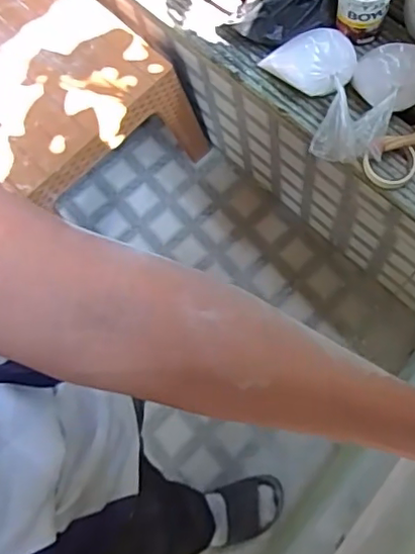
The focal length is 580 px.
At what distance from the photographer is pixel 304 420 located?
0.365 m

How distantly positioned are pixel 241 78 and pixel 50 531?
0.846 metres

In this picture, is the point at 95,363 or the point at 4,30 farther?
the point at 4,30

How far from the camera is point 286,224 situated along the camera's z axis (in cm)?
156.4

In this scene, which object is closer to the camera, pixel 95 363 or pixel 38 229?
pixel 38 229

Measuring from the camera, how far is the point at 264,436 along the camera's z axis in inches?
60.07

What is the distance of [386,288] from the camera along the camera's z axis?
4.826ft

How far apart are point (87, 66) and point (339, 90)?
551mm

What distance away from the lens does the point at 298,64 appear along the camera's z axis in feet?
3.286

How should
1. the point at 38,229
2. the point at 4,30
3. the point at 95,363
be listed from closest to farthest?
1. the point at 38,229
2. the point at 95,363
3. the point at 4,30

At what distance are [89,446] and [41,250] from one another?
0.848ft

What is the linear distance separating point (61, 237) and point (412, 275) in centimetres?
111.2

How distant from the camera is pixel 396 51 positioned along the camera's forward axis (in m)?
0.949

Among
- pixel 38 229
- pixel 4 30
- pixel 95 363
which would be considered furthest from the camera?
pixel 4 30

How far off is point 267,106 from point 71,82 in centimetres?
42.1

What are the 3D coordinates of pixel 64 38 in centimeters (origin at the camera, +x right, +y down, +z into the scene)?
(-31.1, -51.3, 121.4)

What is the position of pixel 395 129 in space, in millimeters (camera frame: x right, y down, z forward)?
(358, -277, 1036)

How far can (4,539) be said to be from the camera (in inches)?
17.78

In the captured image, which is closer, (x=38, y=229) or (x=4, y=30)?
(x=38, y=229)

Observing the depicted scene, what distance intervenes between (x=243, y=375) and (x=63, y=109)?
0.989 meters

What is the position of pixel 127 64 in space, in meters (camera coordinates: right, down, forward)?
(-0.172, -0.453, 1.195)

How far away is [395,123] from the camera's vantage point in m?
1.031

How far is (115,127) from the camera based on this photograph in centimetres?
119.1
